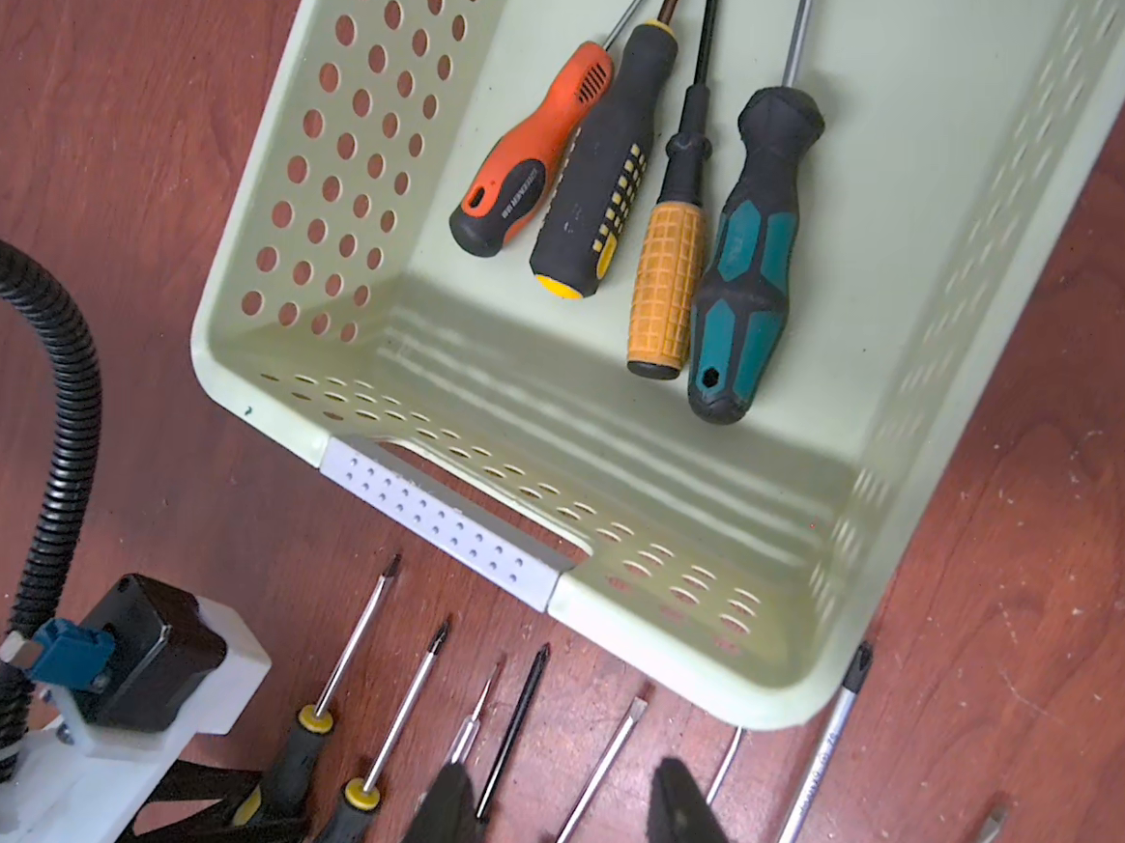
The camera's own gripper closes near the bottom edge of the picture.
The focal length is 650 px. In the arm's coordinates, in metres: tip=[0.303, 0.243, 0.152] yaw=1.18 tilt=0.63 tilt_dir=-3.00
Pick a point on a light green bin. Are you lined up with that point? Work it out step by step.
Light green bin: at (675, 585)
Where the gripper would land if lowered vertically: (665, 689)
Gap right in the picture ≈ -0.004 m
Gap up in the picture ≈ 0.018 m
Picture right, in the arm's axes = (cos(yaw), sin(yaw)) = (cos(1.18), sin(1.18)) = (0.381, 0.925)
Picture up, in the arm's axes = (-sin(yaw), cos(yaw)) = (-0.925, 0.381)
Move = gap right * picture right + gap up * picture up = -0.004 * (0.381, 0.925) + 0.018 * (-0.925, 0.381) = (-0.018, 0.003) m
Goal = tip + move = (0.303, 0.243) + (-0.018, 0.003) = (0.285, 0.246) m
Distance to move = sqrt((-0.018)^2 + 0.003^2) = 0.018 m
Lined up (within 0.02 m)? 0.018 < 0.02, so yes
